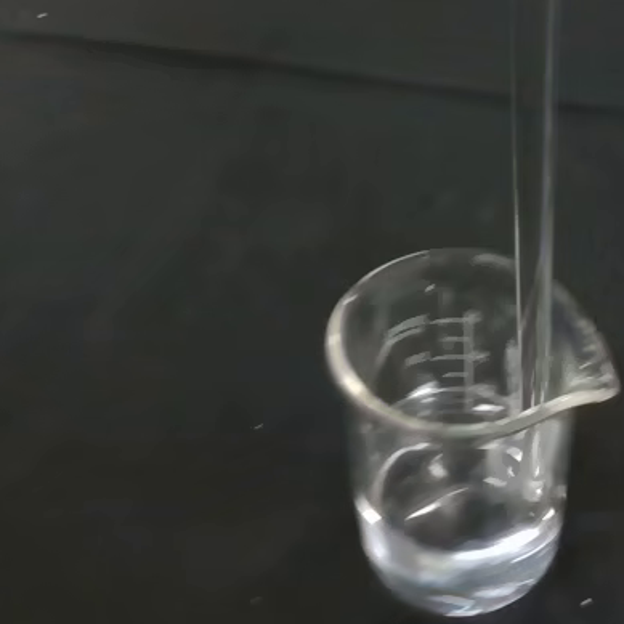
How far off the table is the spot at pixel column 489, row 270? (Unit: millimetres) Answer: 91 millimetres.
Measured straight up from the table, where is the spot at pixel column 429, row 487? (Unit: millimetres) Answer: 67 millimetres.
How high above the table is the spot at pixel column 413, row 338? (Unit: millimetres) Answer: 66 millimetres.
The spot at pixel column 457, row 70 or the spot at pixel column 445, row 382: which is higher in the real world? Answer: The spot at pixel column 445, row 382.
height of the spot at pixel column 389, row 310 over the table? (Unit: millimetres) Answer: 82 millimetres.
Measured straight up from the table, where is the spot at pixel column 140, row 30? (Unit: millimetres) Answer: 0 millimetres.
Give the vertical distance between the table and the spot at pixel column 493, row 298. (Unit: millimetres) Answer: 81 millimetres.
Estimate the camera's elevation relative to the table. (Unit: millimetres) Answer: 288 millimetres.
